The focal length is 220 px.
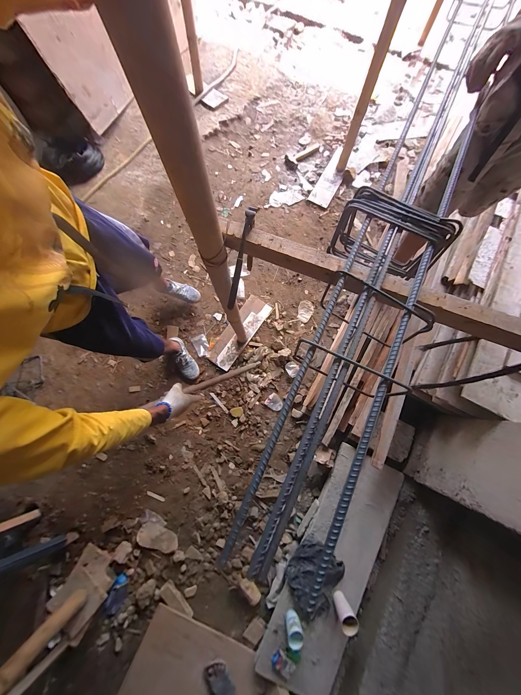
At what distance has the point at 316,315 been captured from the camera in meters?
1.542

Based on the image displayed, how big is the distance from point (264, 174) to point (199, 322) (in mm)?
1548

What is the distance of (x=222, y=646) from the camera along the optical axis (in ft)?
3.801

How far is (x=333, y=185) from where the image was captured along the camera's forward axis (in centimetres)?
191.0

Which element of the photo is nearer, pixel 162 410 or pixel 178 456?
pixel 162 410

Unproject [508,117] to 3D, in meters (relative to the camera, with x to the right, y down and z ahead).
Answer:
(0.784, -0.726, 0.704)

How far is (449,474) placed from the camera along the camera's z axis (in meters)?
1.014

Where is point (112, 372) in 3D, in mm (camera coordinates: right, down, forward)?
(-970, 167, 1463)

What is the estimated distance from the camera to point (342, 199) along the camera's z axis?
1.866 meters

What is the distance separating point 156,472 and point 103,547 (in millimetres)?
435

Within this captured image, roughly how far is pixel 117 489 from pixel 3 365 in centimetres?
144.0

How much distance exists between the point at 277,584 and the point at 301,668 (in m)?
0.333

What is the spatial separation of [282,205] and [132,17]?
6.333ft

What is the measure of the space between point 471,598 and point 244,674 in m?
1.149

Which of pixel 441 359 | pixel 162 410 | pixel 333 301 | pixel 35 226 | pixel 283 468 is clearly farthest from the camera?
pixel 333 301

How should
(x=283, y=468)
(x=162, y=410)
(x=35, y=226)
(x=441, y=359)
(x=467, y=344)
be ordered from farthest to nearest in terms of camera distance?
1. (x=283, y=468)
2. (x=441, y=359)
3. (x=467, y=344)
4. (x=162, y=410)
5. (x=35, y=226)

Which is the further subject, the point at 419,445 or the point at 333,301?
the point at 333,301

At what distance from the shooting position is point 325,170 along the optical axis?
6.484 ft

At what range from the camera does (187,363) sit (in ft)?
4.655

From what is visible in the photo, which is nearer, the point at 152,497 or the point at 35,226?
the point at 35,226

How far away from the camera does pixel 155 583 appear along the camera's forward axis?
1.200 metres

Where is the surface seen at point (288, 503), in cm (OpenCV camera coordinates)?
(14.6, 80.2, 114.8)

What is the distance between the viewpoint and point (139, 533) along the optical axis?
124.1cm
